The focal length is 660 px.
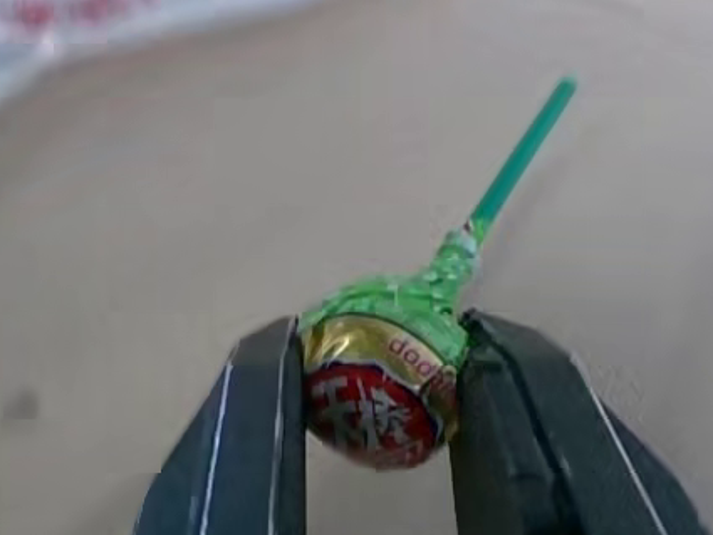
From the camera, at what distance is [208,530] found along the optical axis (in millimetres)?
59

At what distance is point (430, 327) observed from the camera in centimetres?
8.8

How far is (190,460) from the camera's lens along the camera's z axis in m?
0.066

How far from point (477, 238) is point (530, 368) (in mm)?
47

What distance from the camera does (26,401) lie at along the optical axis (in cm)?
12.8

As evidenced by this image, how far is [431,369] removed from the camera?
0.084 metres

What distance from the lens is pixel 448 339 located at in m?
0.087

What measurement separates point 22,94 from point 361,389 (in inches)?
6.86

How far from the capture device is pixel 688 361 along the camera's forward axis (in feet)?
0.381

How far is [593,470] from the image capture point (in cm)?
6.4

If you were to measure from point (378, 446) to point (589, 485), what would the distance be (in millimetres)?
29

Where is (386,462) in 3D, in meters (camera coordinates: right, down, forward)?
(0.004, 0.025, 0.085)

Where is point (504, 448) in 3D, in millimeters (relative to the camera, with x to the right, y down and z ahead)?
(15, 18, 68)

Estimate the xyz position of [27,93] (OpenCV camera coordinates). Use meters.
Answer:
(-0.104, -0.055, 0.203)

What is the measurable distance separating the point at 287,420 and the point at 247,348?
0.016 meters

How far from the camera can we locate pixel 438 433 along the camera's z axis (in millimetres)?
84
